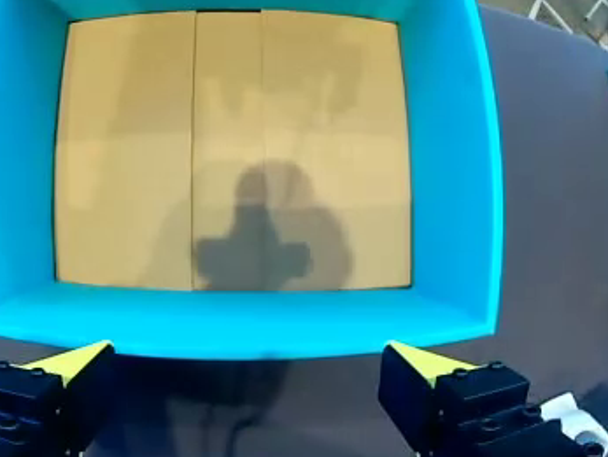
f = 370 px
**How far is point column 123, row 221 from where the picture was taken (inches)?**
It's about 12.5 in away.

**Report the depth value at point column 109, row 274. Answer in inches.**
12.6 in.

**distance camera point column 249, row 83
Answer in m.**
Roughly 0.329 m from the viewpoint.

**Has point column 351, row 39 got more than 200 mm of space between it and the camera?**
Yep.

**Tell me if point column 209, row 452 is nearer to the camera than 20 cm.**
Nope.

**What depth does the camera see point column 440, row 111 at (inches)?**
It's about 11.3 in away.

